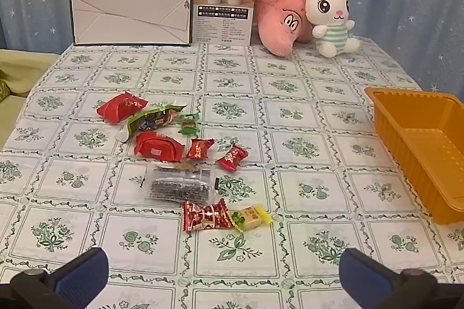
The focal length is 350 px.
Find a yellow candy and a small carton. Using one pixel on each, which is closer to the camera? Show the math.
Yellow candy: at (252, 218), depth ~ 38.0 cm
Small carton: at (223, 2), depth ~ 70.8 cm
Compare the depths: 38.0 < 70.8
Closer: yellow candy
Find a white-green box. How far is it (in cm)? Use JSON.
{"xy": [131, 14], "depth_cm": 69.3}
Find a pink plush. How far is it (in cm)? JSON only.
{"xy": [281, 14], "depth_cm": 73.2}
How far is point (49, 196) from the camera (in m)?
0.392
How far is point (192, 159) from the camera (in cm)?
46.5
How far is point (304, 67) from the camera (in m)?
0.704
